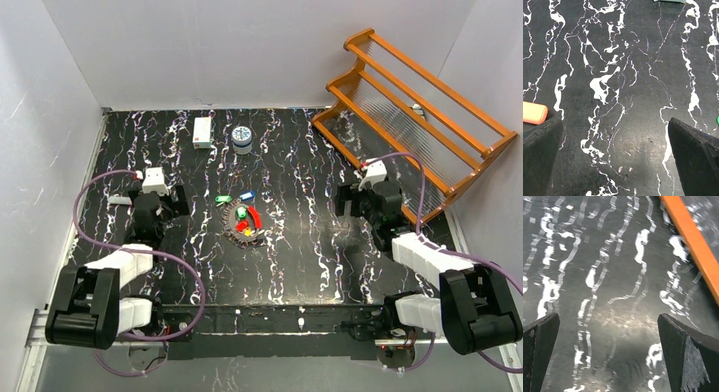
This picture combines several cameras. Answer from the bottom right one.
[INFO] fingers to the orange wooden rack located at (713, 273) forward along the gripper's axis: 3 in
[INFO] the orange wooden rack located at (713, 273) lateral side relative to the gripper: Right
